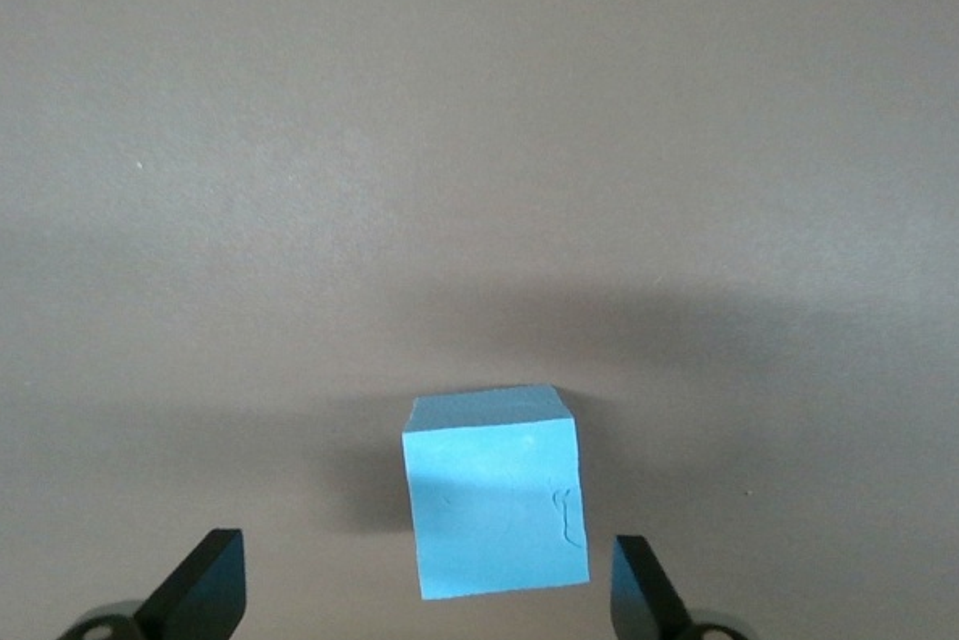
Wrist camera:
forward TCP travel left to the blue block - 46 millimetres
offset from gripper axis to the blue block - right: 17 millimetres / up: 19 millimetres
